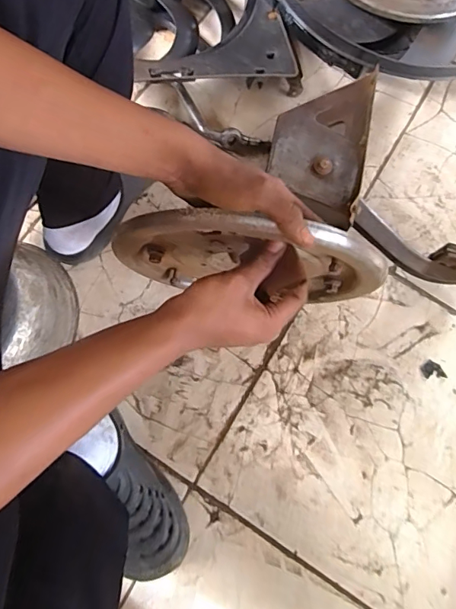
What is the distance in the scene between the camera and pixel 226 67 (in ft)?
2.082

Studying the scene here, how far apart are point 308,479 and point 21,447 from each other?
42.2cm

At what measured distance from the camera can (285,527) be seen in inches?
24.94

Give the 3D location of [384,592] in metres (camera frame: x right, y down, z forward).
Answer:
(0.196, 0.349, 0.625)

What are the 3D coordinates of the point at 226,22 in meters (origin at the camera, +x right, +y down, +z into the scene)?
(-0.003, -0.464, 0.674)

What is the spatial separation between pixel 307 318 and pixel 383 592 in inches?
13.65

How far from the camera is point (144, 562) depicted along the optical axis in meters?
0.579

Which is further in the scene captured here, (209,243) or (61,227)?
(61,227)

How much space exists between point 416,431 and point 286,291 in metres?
0.360

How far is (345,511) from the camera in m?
0.636

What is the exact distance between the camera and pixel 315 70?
0.713m

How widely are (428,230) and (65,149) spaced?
1.818 feet

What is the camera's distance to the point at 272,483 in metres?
0.638

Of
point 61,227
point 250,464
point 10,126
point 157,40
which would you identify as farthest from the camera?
point 157,40

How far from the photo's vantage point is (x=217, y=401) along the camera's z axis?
650 millimetres

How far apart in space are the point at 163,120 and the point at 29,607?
1.225ft

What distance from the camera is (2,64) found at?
0.960 feet

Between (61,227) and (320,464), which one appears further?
(320,464)

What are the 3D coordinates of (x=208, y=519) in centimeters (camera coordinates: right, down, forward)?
(-2.5, 26.6, 63.1)

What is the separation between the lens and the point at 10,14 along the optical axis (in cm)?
33.2

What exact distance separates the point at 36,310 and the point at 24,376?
0.715ft

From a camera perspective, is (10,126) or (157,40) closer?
(10,126)

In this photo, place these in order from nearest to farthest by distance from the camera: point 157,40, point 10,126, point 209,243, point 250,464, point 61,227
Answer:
point 10,126 → point 209,243 → point 61,227 → point 250,464 → point 157,40
